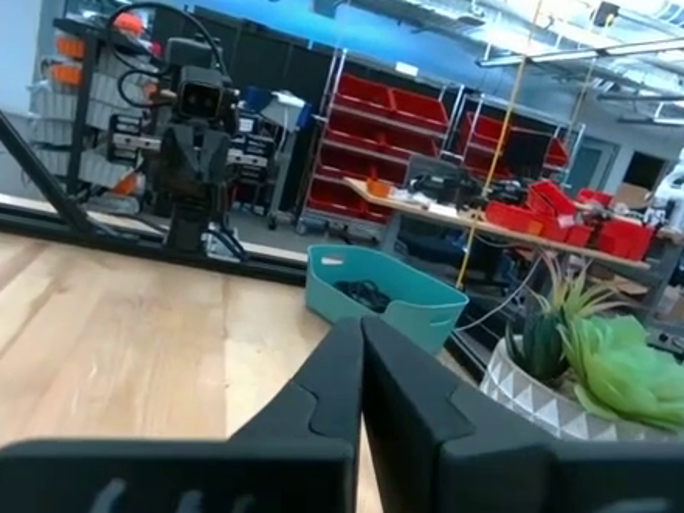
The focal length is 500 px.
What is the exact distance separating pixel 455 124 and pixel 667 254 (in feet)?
6.90

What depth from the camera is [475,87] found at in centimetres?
495.2

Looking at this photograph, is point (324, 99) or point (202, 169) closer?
point (202, 169)

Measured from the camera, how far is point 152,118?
55.9cm

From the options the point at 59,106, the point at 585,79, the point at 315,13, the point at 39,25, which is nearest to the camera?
the point at 59,106

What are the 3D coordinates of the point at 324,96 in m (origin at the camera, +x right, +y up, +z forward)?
(-0.152, 1.357, 4.231)

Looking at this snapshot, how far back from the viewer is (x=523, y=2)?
15.171 feet

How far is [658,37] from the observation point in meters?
4.60

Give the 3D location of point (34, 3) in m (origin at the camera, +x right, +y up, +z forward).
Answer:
(-2.464, 2.029, 3.792)

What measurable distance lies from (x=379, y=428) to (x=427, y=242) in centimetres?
342.6

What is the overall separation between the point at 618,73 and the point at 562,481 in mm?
6272

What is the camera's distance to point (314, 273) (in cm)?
67.7

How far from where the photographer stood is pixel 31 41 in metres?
3.84

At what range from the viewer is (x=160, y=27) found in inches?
133.35

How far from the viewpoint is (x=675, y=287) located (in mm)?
3954

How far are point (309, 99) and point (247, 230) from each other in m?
1.23

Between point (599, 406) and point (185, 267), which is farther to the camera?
point (185, 267)
